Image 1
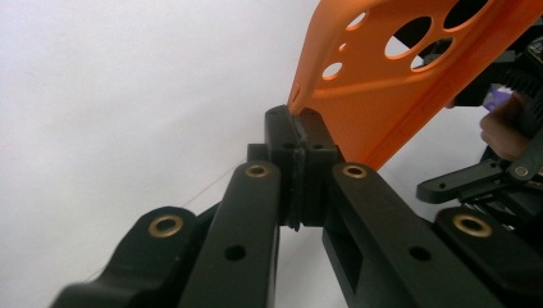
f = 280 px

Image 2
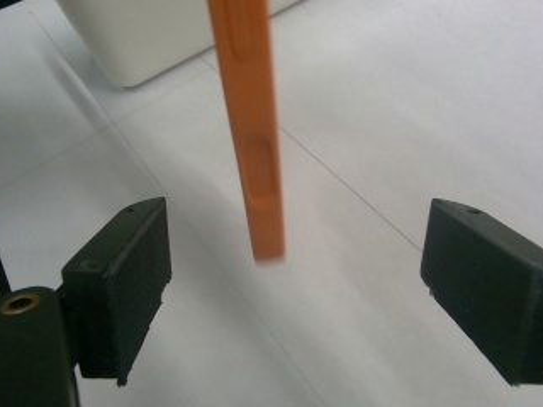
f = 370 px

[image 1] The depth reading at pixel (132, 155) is 235 millimeters.
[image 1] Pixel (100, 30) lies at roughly 288 millimeters from the camera.
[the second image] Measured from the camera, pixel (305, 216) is 224 millimeters away.
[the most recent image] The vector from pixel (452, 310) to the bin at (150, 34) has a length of 270 millimeters.
